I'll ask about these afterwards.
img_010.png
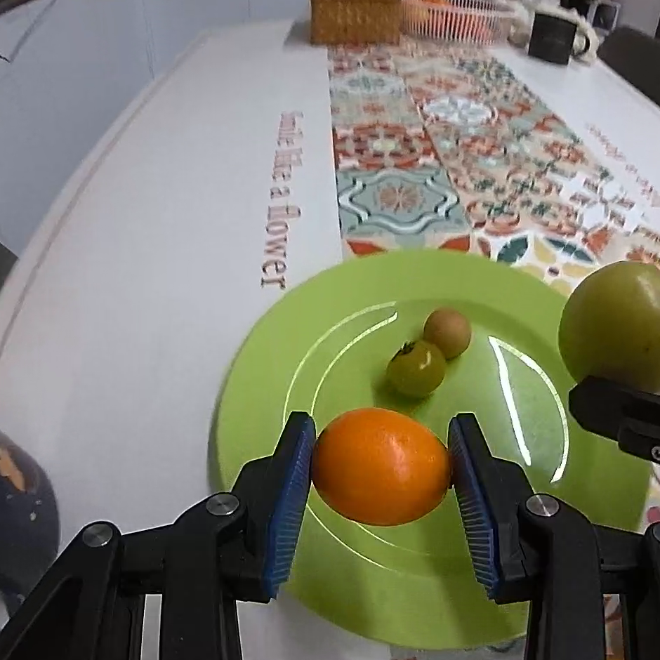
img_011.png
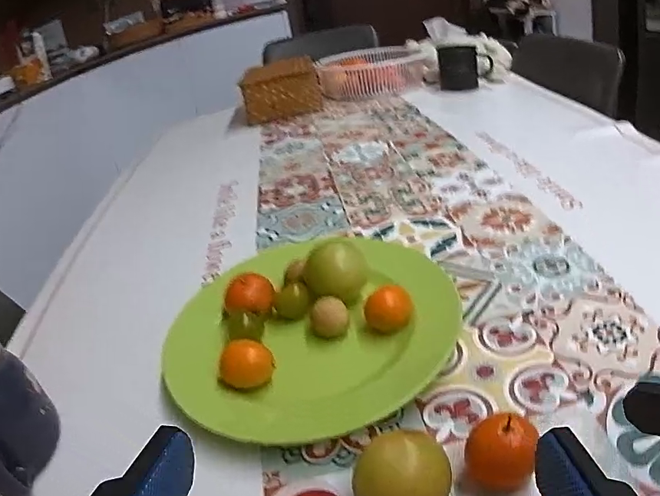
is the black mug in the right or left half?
right

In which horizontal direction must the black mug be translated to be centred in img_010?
left

